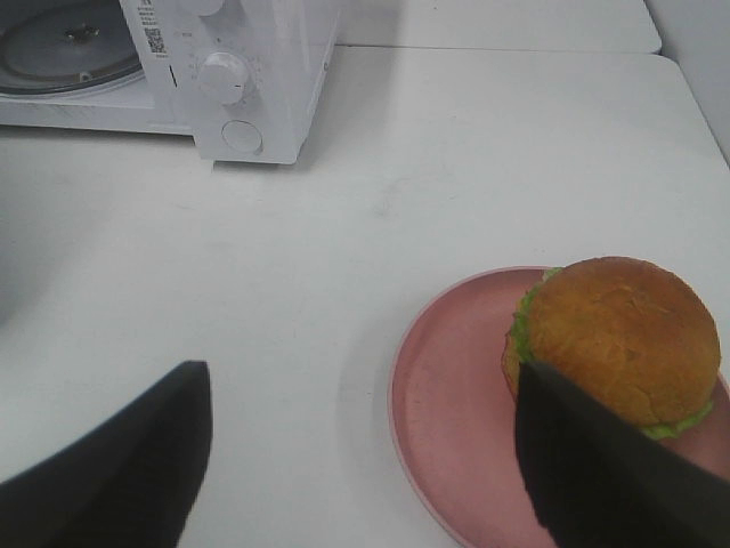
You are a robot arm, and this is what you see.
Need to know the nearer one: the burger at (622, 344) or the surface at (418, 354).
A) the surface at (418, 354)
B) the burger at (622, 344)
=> B
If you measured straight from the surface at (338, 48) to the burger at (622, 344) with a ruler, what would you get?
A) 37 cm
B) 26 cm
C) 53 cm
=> C
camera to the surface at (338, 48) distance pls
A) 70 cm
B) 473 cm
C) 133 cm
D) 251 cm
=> A
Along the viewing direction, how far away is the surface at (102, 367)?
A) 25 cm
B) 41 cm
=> B
